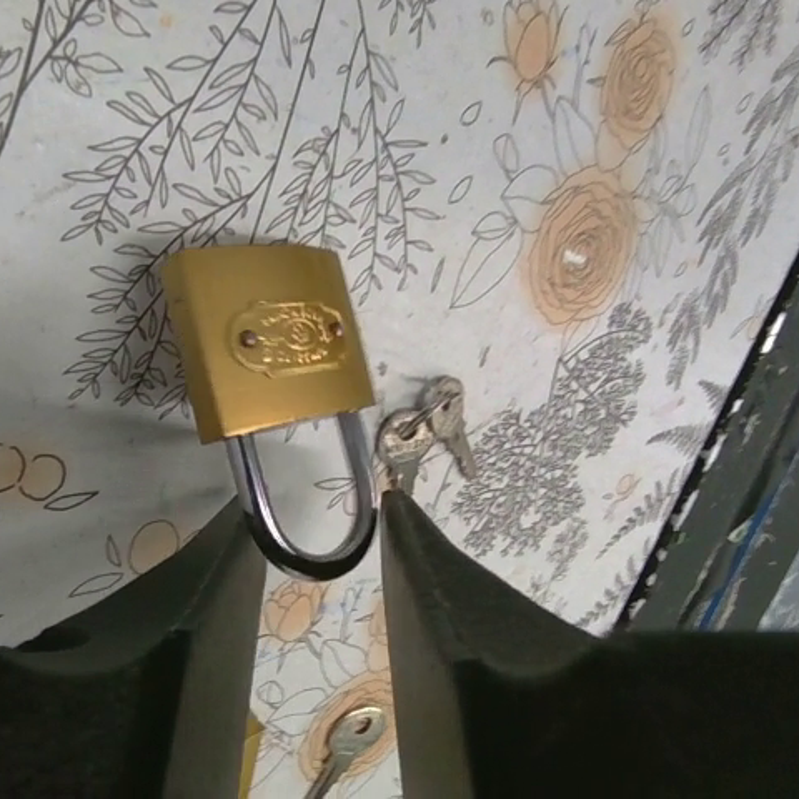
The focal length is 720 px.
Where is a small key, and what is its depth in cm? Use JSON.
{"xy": [406, 436], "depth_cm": 17.1}
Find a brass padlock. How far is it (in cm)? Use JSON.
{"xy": [255, 298], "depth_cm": 12.0}
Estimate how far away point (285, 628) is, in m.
0.176
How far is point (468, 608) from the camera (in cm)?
8.4
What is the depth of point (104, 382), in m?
0.128
